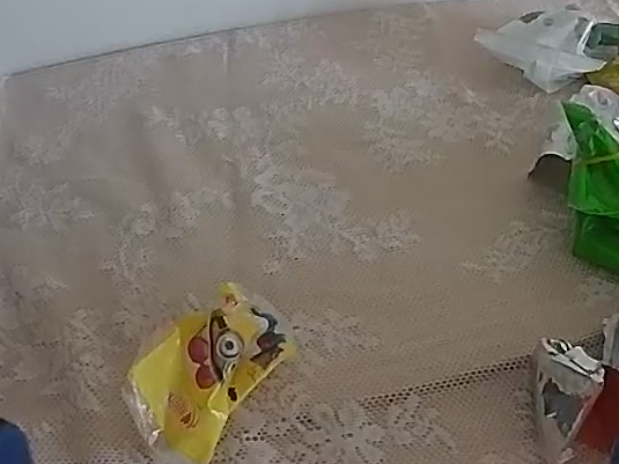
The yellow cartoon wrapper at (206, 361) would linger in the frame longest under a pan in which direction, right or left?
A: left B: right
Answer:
A
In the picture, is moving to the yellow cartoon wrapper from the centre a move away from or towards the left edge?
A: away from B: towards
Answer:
B
